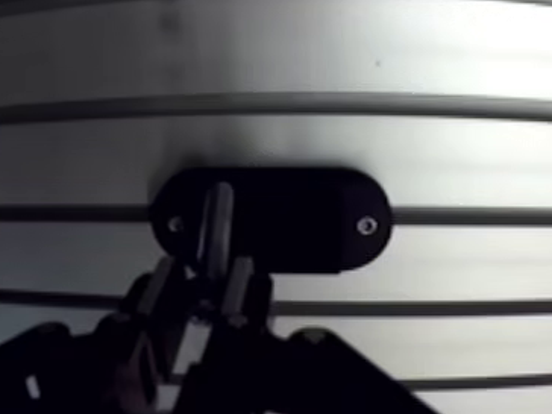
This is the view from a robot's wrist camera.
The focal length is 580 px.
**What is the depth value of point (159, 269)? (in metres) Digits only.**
0.167

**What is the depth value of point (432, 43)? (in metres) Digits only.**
0.218

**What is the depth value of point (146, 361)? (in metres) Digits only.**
0.137

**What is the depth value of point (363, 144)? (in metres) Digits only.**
0.239

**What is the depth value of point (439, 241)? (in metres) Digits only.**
0.255

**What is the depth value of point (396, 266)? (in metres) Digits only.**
0.262

